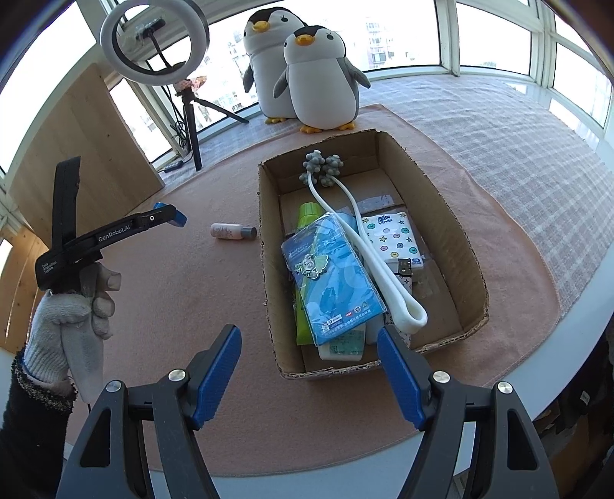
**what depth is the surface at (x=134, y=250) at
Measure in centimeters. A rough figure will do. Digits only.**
39

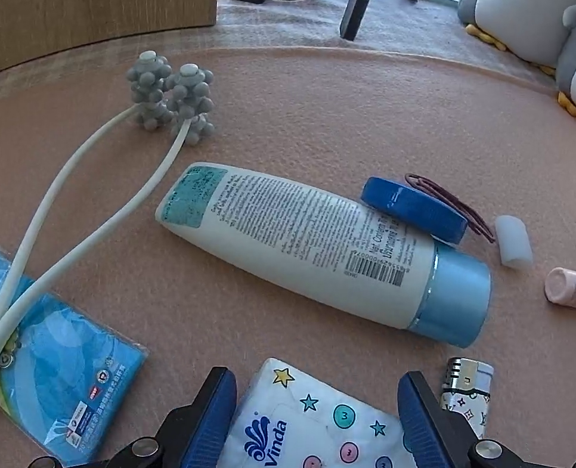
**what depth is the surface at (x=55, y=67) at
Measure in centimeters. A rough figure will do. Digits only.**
23

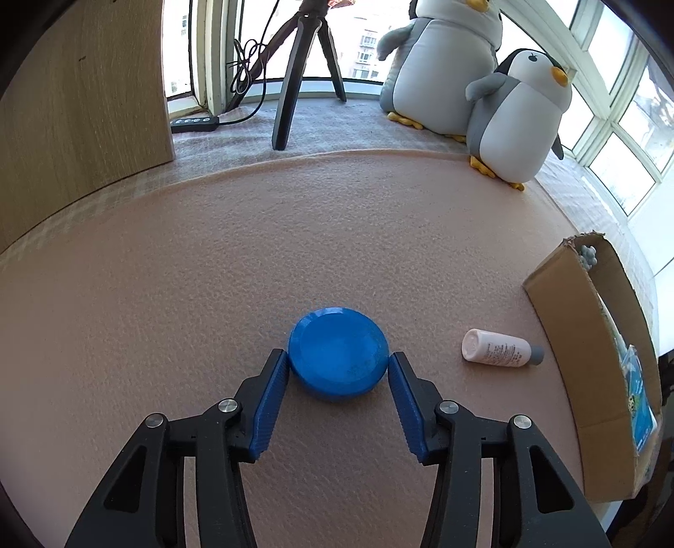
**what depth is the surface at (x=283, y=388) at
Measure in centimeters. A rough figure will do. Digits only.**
11

